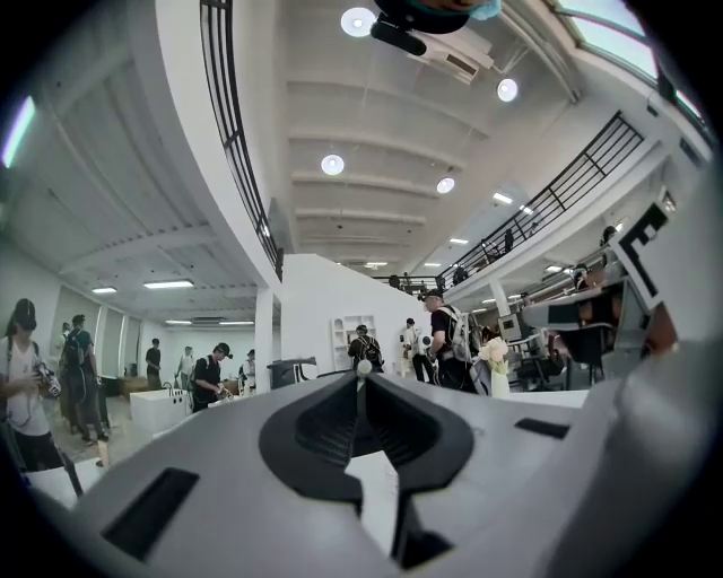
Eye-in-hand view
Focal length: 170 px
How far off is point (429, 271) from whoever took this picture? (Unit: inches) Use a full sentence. From the viewpoint of this photo, point (429, 271) is 434.7 in away.
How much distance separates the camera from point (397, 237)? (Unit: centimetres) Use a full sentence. From where the picture was taken, point (397, 237) is about 873.3 cm away.
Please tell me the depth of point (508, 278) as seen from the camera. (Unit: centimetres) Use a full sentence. The distance between the lens and point (508, 278) is 476.3 cm.
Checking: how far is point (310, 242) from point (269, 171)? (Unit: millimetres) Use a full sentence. A straight line from point (310, 242) to point (269, 171) would be 4810 mm long.
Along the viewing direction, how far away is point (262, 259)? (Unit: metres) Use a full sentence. Point (262, 259) appears at a camera distance of 2.694 m.
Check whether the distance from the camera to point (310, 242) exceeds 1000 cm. No
